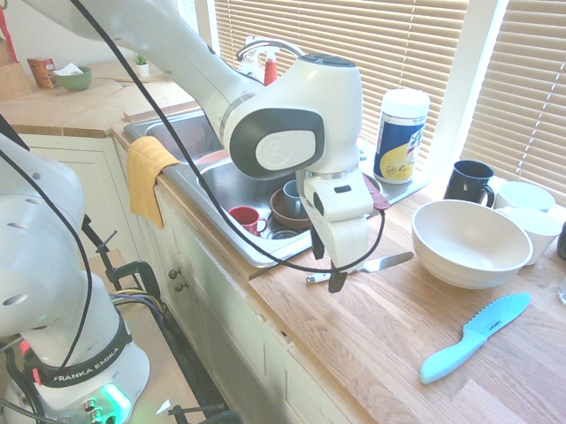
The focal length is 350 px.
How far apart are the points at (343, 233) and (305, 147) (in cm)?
12.0
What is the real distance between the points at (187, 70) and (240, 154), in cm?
13.1
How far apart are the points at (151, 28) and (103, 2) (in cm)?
8.8
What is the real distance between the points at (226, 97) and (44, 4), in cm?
20.0
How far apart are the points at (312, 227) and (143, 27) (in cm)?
37.8
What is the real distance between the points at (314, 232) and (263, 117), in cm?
27.7
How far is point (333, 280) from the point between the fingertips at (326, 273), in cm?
6.6
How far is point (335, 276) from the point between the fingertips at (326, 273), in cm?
7.2
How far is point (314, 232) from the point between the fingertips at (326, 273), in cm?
7.3
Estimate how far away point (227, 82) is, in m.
0.45
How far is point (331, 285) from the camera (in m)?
0.54
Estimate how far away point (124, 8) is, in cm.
28.1
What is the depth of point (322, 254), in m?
0.63
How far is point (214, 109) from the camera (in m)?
0.45
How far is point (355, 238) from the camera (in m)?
0.44
